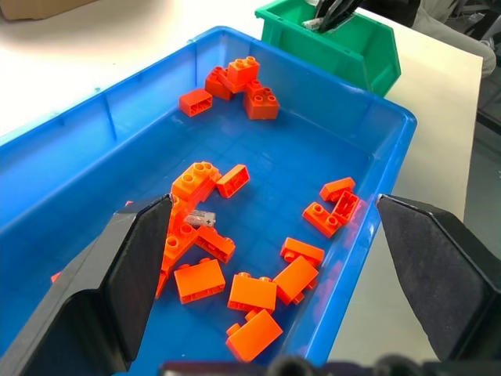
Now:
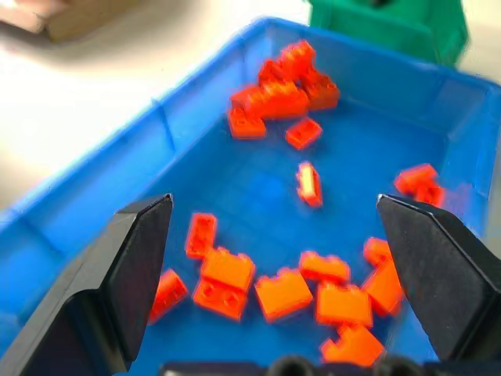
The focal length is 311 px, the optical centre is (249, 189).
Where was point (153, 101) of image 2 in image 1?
[97, 89]
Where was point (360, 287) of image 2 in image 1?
[272, 279]
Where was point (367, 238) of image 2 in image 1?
[285, 237]
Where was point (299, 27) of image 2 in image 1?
[250, 40]
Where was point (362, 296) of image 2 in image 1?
[270, 286]
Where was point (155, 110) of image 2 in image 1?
[98, 97]
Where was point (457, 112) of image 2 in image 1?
[379, 134]
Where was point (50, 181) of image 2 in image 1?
out of view
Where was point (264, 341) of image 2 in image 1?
[177, 322]
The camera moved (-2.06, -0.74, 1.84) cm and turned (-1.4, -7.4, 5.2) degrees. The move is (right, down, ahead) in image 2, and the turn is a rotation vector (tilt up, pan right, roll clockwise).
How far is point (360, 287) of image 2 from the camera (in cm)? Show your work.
In image 1: (272, 279)
Lens distortion: small
Corrected for the turn = (272, 279) rotated by (1.4, 7.4, -5.2) degrees = (321, 268)
Disparity in x = 321 − 360 = -39 px
Pixels from centre = 321 − 249 = 72 px
Depth = (focal length × move right − pixels from centre × move ahead) / disparity = (311 × (-2.06) − 72 × 1.84) / (-39) = (-640.66 − 132.48) / (-39) = -773.14 / (-39) = 19.8 cm
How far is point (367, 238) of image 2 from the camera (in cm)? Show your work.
In image 1: (285, 237)
Lens distortion: small
Corrected for the turn = (285, 237) rotated by (1.4, 7.4, -5.2) degrees = (330, 225)
Disparity in x = 330 − 367 = -37 px
Pixels from centre = 330 − 249 = 81 px
Depth = (focal length × move right − pixels from centre × move ahead) / disparity = (311 × (-2.06) − 81 × 1.84) / (-37) = (-640.66 − 149.04) / (-37) = -789.7 / (-37) = 21.3 cm
